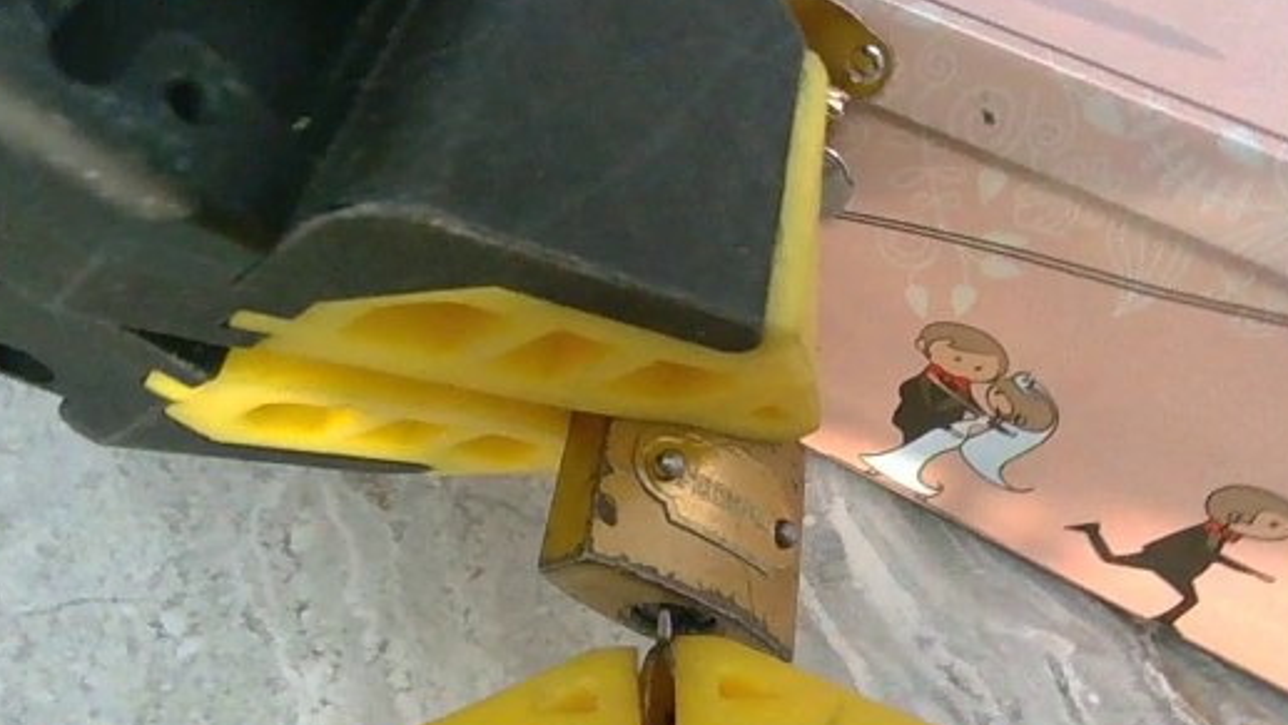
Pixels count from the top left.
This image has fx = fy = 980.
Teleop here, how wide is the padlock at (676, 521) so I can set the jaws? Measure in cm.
1.7cm.

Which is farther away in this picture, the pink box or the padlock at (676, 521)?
The pink box.

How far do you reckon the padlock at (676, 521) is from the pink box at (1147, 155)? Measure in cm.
7.7cm.

